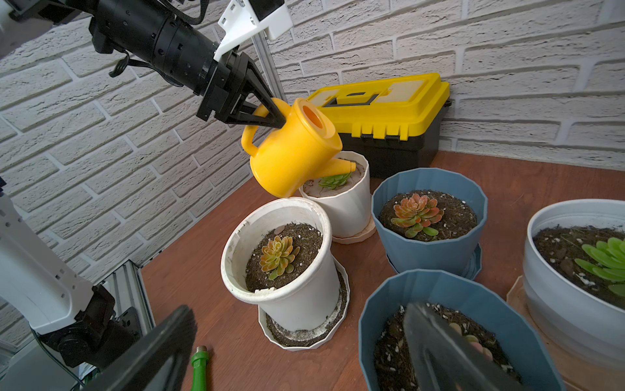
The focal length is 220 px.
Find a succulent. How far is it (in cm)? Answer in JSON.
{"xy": [278, 253], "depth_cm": 33.4}
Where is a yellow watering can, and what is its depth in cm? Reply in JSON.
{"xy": [294, 156], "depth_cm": 31.5}
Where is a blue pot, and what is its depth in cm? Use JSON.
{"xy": [437, 287], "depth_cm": 23.6}
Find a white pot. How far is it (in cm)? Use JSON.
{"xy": [298, 304], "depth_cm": 28.8}
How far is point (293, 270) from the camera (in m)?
0.325
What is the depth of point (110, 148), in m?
0.592
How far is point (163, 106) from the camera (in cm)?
65.6
